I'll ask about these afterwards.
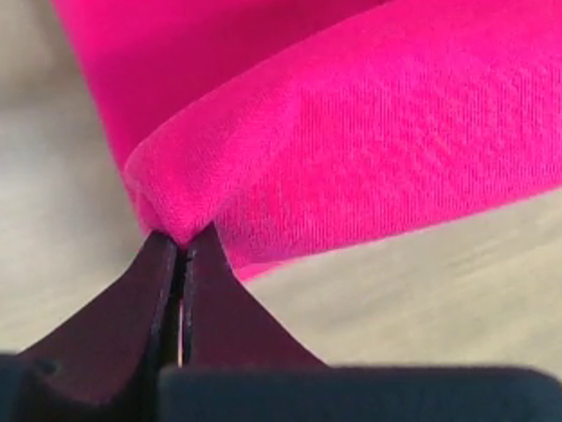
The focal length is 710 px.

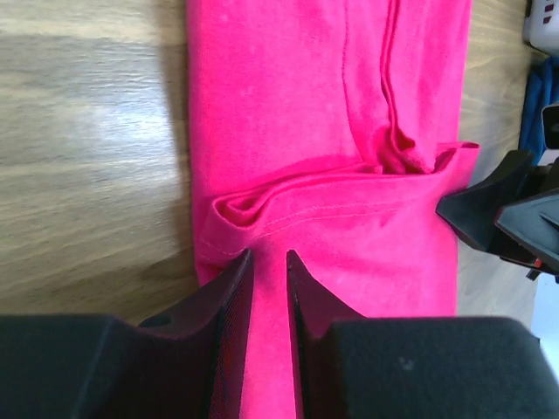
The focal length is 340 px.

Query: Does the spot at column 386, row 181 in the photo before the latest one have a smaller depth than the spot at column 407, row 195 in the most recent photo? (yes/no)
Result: Yes
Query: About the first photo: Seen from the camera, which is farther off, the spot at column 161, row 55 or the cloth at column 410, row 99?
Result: The spot at column 161, row 55
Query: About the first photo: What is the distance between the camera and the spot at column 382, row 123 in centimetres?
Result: 16.1 cm
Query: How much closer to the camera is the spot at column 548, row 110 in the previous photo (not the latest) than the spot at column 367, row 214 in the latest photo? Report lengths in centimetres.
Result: 2.6 cm
